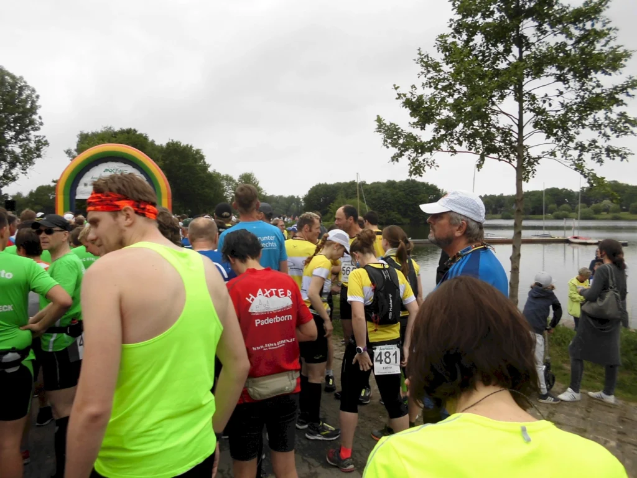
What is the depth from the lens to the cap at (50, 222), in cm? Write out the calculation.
Opposite edges: (31, 225), (71, 228)
Real size across the view ≈ 26.7 cm
Apparent size = √((71 - 31)² + (228 - 225)²) = 40 px
Focal length ≈ 480 px
Distance = focal length · real size / apparent size = 480 · 26.7 / 40 = 320.4 cm
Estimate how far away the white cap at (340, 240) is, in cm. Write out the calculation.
Opposite edges: (327, 232), (349, 245)
Real size across the view ≈ 20.3 cm
Apparent size = √((349 - 327)² + (245 - 232)²) = 26 px
Distance = focal length · real size / apparent size = 480 · 20.3 / 26 = 374.8 cm
